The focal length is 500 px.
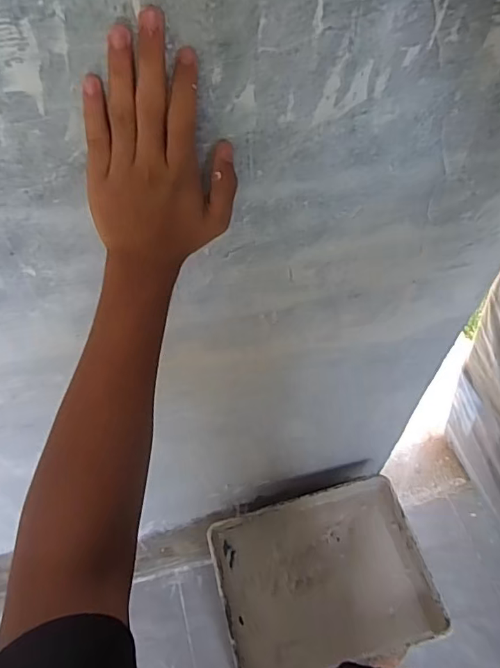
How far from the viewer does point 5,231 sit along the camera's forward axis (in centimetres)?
37.0

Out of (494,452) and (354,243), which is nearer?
(354,243)

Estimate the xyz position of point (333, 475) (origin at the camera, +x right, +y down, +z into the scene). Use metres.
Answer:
(0.169, 0.288, 1.010)

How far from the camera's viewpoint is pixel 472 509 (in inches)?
54.87

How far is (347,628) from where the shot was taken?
32.96 inches

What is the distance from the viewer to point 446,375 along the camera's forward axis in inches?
58.50

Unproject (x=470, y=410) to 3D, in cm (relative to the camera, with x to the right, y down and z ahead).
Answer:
(54.3, 18.9, 123.4)

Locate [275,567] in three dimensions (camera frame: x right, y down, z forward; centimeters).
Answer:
(4.6, 41.5, 88.0)

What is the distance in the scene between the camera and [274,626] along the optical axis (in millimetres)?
830

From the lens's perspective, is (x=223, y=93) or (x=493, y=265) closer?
(x=223, y=93)

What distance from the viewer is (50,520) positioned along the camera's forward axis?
0.29 metres

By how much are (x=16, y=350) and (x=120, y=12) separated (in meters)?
0.32

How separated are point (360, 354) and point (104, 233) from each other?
0.39 meters

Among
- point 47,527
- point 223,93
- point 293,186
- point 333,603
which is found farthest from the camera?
point 333,603

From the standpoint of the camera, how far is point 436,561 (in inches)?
51.10

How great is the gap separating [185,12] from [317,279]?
27.2 centimetres

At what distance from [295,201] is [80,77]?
189 mm

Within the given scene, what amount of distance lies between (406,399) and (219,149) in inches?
22.81

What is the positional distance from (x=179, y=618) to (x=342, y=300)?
1051mm

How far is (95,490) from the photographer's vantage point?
0.30 meters

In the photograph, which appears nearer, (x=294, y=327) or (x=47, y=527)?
(x=47, y=527)

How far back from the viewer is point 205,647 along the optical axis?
3.927ft

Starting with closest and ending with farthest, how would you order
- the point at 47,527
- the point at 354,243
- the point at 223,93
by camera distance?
the point at 47,527, the point at 223,93, the point at 354,243
